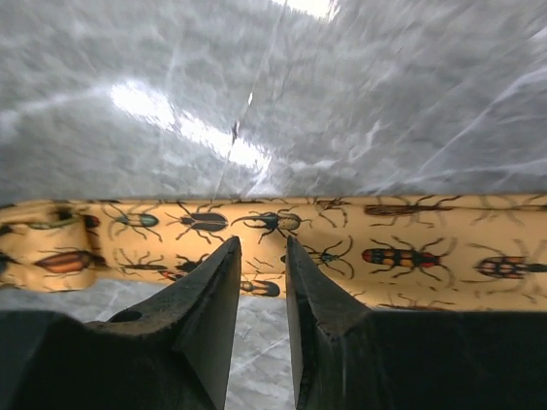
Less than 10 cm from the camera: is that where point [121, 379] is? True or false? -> True
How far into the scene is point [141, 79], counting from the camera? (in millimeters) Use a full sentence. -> Seen from the camera, point [141, 79] lies at a depth of 168 mm.
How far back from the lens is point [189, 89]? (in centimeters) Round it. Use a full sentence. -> The depth of point [189, 89] is 16 cm.
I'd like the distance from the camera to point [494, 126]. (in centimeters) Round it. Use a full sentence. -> From the lens, point [494, 126] is about 14 cm away.
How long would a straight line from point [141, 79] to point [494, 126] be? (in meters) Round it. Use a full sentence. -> Point [141, 79] and point [494, 126] sit about 0.15 m from each other.
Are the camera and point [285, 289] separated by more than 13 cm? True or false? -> True
